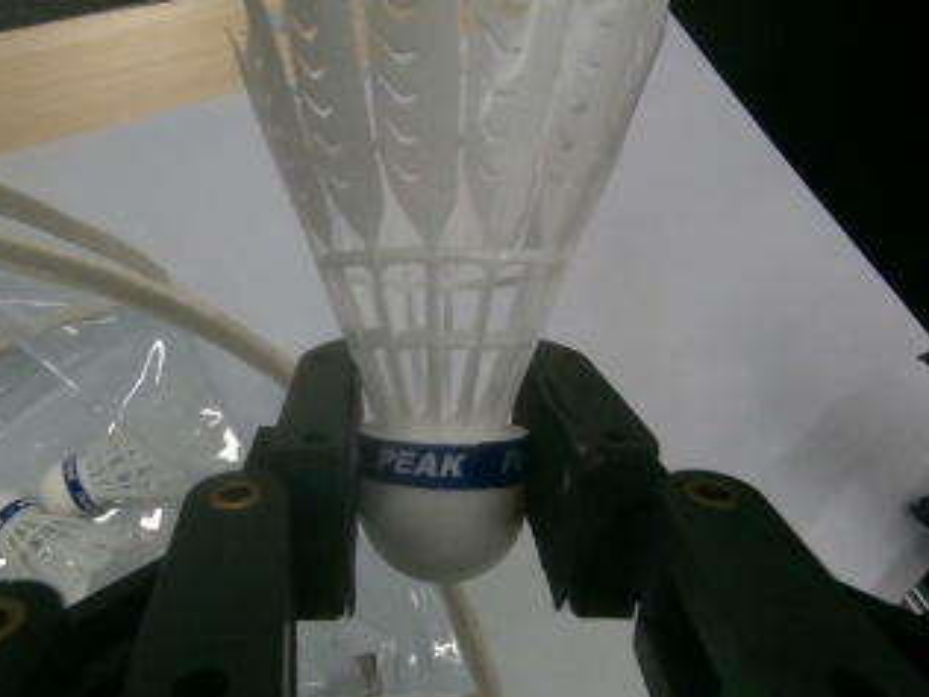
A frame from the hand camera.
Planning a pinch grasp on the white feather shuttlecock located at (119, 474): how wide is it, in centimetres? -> Approx. 2.9 cm
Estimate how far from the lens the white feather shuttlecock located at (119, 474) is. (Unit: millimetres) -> Approx. 285 mm
